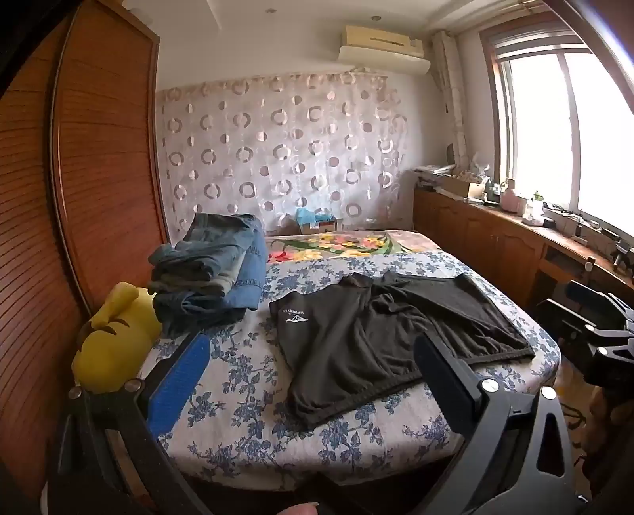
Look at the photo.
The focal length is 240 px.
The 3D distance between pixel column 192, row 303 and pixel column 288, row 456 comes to 25 centimetres.
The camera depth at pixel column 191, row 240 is 42 centimetres.
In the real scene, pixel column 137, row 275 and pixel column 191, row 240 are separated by 73 centimetres, point to point.
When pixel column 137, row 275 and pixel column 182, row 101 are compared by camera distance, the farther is pixel column 182, row 101.
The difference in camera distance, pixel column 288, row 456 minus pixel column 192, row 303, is -15 centimetres.
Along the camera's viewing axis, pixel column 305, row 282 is 50 centimetres out.
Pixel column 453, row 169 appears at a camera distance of 187 centimetres.
